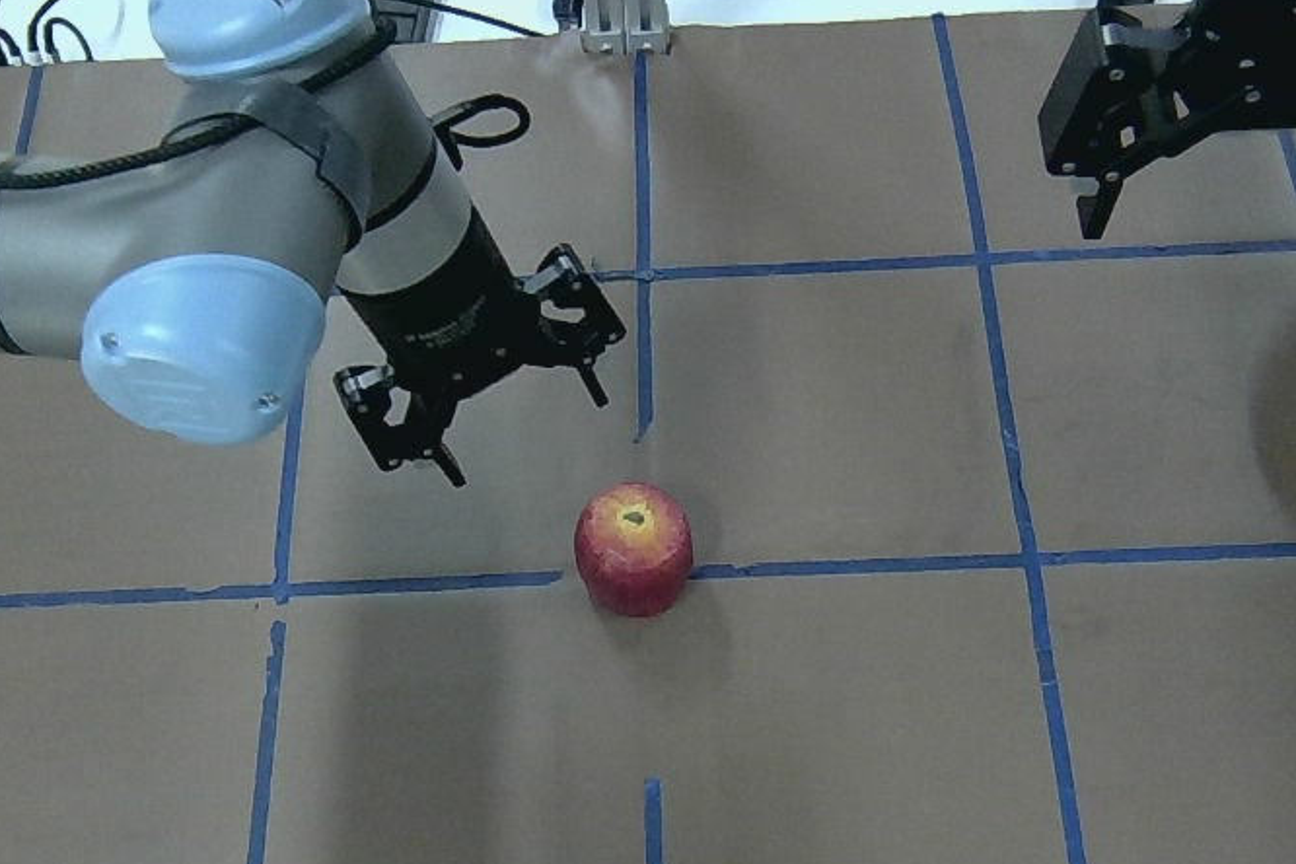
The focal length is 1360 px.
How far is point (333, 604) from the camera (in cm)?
88.8
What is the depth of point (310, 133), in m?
0.499
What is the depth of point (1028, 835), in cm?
80.0
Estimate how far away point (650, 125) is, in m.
1.038
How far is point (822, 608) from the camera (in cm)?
86.6
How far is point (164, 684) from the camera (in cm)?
87.2
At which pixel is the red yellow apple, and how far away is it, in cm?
(633, 540), 83.1 cm
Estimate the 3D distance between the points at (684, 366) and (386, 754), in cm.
33.7
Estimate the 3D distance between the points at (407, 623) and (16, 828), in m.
0.268
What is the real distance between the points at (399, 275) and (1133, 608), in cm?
51.6
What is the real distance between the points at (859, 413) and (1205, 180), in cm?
32.4
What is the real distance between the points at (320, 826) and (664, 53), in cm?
64.1
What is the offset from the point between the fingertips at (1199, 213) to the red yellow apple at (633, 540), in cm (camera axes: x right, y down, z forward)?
-23.3, 12.5, 26.4
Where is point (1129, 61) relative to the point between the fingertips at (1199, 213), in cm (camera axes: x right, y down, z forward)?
-6.4, -2.7, -9.2
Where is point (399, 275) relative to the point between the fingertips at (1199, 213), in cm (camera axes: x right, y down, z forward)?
-33.9, 1.7, 3.8
